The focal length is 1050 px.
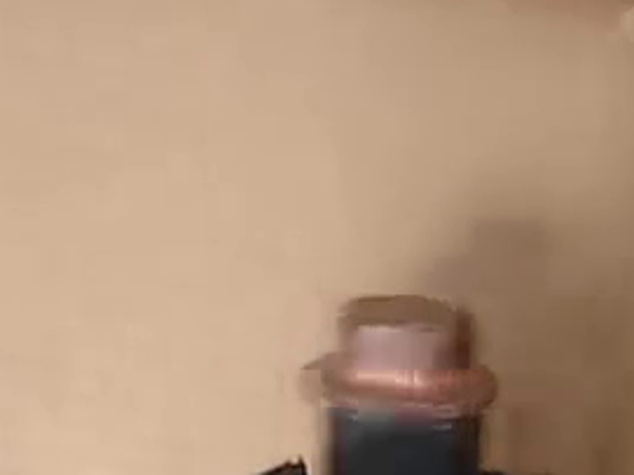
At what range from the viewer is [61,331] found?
181mm

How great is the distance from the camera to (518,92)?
18.2 centimetres

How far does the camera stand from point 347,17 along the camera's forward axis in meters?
0.185

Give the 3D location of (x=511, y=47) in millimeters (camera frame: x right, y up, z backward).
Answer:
(34, 33, -183)

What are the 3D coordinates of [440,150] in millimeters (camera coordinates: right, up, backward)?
(21, 15, -181)

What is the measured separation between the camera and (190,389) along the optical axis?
177mm

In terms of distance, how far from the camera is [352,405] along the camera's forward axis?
0.119 metres

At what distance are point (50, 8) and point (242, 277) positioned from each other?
2.22 inches

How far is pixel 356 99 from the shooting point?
7.19 inches

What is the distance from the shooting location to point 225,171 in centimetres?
18.2

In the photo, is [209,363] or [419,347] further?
[209,363]

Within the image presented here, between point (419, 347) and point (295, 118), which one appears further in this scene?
point (295, 118)

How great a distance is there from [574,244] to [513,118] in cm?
2.4

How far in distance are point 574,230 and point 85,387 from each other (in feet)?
0.284

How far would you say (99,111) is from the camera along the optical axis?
186 millimetres

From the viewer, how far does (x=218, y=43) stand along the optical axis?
18.6 cm

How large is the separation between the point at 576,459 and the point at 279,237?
0.063m

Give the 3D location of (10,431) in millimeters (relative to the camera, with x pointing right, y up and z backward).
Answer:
(-51, -32, -179)

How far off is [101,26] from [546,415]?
0.100 meters

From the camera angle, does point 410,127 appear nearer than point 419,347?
No
